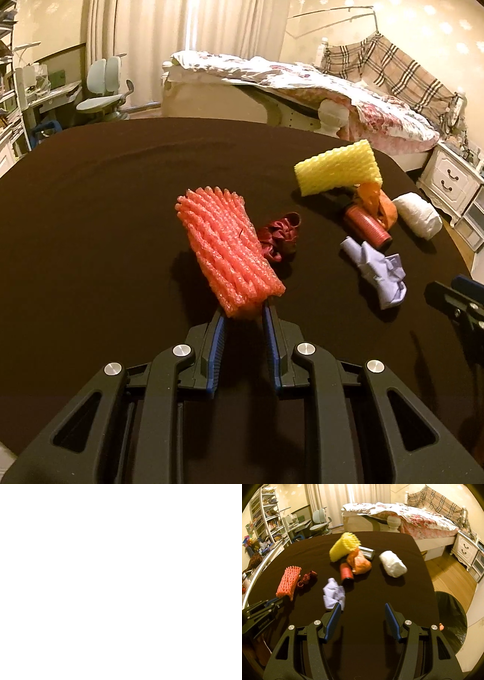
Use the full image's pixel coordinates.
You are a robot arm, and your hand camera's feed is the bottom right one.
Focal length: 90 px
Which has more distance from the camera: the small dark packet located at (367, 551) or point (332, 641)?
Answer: small dark packet located at (367, 551)
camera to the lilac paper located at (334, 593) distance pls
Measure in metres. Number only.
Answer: 0.148
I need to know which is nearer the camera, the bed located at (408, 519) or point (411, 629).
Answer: point (411, 629)
